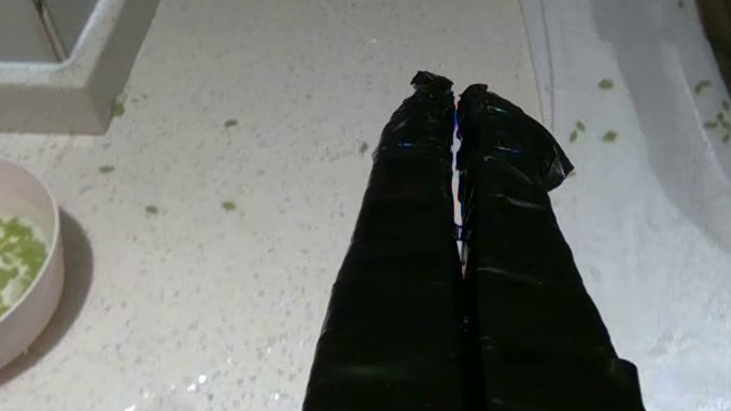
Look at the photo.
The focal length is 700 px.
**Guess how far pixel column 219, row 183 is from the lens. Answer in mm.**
The camera is 416 mm from pixel column 219, row 183.

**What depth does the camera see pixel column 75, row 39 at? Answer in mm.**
It's about 428 mm away.

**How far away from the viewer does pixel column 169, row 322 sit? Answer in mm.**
Roughly 360 mm.

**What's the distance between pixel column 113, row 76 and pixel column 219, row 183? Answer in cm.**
roughly 10.9 cm

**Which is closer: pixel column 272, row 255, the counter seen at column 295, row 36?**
The closer one is pixel column 272, row 255.

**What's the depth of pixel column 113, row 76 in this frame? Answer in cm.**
45.1 cm.

